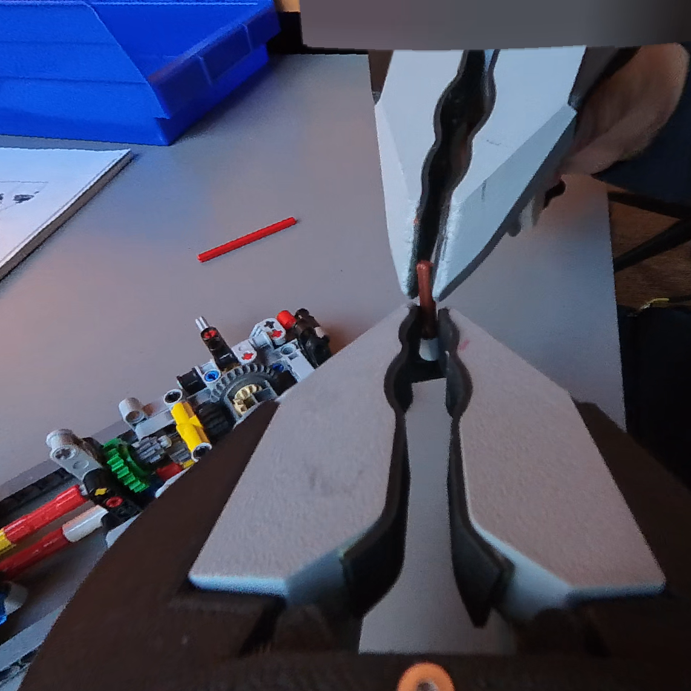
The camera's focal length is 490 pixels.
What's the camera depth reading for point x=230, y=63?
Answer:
0.460m
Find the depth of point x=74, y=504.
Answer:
0.189m
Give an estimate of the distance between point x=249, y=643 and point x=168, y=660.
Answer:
0.009m
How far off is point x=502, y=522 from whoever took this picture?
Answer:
0.068m
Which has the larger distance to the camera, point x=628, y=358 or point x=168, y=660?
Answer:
point x=628, y=358
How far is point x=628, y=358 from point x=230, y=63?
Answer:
0.418m
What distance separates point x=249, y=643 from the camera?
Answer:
0.061m
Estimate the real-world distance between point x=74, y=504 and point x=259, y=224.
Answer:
0.202m
